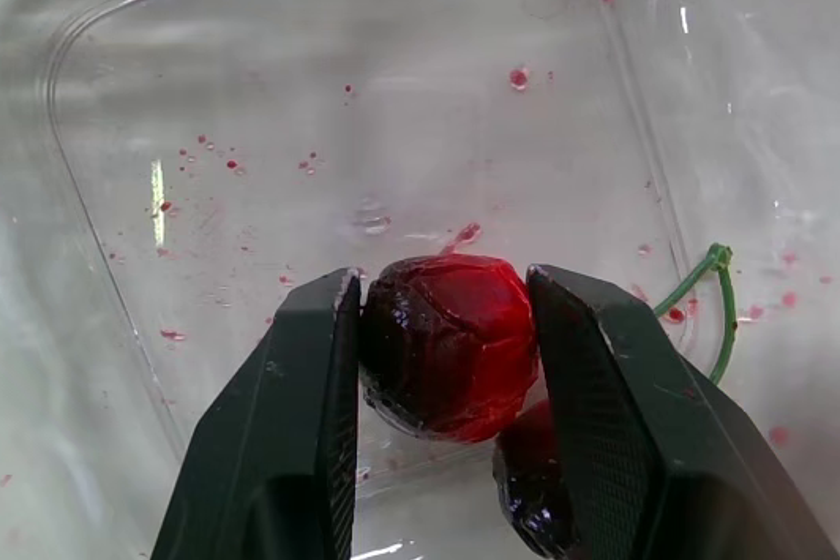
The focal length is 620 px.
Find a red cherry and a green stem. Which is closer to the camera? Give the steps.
Red cherry: at (447, 341), depth ~ 8.9 cm
Green stem: at (717, 257), depth ~ 11.1 cm
Depths: 8.9 < 11.1
Closer to the camera: red cherry
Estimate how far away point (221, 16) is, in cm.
11.1
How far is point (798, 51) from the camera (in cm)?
10.5
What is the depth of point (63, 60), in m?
0.113
